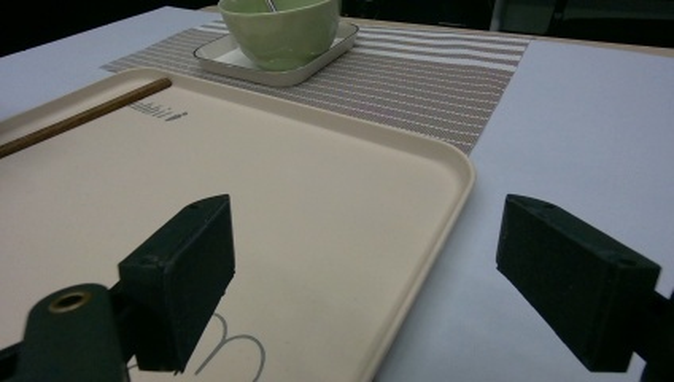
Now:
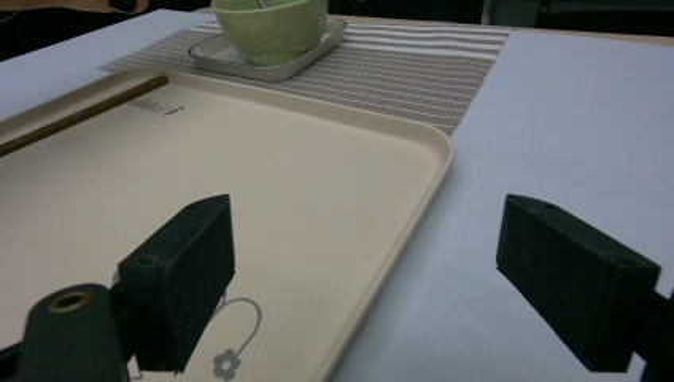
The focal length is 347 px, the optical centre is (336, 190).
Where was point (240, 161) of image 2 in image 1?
[245, 175]
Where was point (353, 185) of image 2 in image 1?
[366, 207]
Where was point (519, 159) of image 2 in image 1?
[543, 184]
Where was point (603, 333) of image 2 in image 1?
on the gripper
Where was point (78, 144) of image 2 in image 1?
[75, 149]
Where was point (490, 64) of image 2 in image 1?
[509, 76]
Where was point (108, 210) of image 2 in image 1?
[103, 226]
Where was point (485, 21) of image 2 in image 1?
[495, 25]
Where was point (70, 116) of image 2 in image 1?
[68, 119]
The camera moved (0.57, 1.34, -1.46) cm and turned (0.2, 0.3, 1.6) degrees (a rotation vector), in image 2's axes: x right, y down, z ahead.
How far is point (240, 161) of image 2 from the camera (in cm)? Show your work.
In image 1: (245, 175)
Lens distortion: small
Corrected for the turn = (245, 175) rotated by (-0.2, -0.3, -1.6) degrees = (243, 179)
Shift in y = 179 - 161 = 18 px
Pixels from centre = 179 - 190 = -11 px
Depth = (focal length × move down - pixels from centre × move ahead) / shift = (347 × 1.34 - (-11) × (-1.46)) / 18 = (464.98 - 16.06) / 18 = 448.92 / 18 = 24.9 cm
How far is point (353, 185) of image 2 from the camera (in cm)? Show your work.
In image 1: (366, 207)
Lens distortion: small
Corrected for the turn = (366, 207) rotated by (-0.2, -0.3, -1.6) degrees = (365, 207)
Shift in y = 207 - 185 = 22 px
Pixels from centre = 207 - 190 = 17 px
Depth = (focal length × move down - pixels from centre × move ahead) / shift = (347 × 1.34 - 17 × (-1.46)) / 22 = (464.98 - (-24.82)) / 22 = 489.8 / 22 = 22.3 cm
